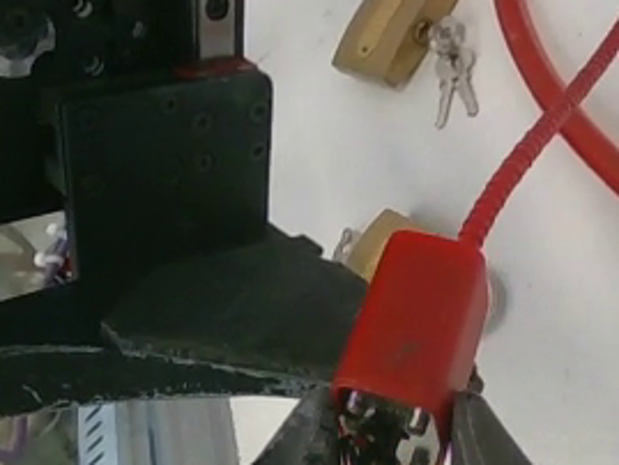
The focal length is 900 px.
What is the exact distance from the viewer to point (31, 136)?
0.647ft

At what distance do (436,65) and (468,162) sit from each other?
0.217 ft

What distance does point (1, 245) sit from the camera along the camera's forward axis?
1014mm

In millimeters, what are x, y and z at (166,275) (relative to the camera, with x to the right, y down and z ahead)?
(-31, 10, 199)

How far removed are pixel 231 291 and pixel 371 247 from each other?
20.8cm

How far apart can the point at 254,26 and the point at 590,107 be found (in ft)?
0.948

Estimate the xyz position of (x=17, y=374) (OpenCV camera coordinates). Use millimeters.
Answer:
(-57, 28, 180)

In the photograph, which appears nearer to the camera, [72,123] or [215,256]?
[72,123]

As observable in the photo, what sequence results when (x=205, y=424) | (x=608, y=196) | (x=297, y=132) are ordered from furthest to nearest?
(x=297, y=132) → (x=205, y=424) → (x=608, y=196)

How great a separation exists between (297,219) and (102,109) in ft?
0.958

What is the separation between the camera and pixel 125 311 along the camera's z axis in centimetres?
18.5

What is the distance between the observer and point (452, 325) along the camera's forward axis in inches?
5.36

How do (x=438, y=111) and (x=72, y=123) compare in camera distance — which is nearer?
(x=72, y=123)

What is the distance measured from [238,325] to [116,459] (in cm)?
35.4

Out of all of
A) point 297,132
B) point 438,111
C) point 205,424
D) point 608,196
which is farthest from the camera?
point 297,132

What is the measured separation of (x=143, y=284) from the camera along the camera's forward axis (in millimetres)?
196

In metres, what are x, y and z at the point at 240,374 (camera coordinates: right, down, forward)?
(-0.013, 0.028, 0.174)

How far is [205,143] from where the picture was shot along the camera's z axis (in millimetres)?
206

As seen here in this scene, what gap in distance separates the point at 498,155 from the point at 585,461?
14.9 centimetres

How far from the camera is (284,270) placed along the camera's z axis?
0.204m

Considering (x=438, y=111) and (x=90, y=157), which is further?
(x=438, y=111)

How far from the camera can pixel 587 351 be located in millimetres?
319

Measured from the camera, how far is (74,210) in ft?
0.638
